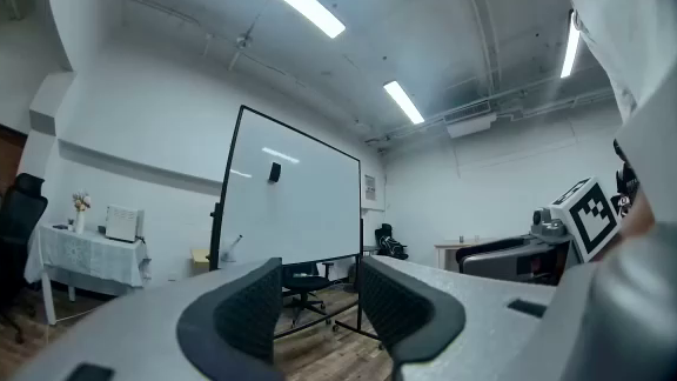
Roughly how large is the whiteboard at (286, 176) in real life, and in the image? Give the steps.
True size ~ 89.2 cm
Edge pixels: (285, 263), (288, 125)
Size in the image = sqrt((288 - 285)**2 + (263 - 125)**2) = 138 px
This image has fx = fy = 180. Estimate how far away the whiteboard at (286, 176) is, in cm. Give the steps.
Depth = focal length * true size / size in the image = 180 * 89.2 / 138 = 116.3 cm
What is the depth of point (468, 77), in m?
2.338
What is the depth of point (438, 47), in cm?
198.9
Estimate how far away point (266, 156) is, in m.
1.026
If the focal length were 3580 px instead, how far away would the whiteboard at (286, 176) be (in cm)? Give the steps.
Depth = focal length * true size / size in the image = 3580 * 89.2 / 138 = 2314.0 cm
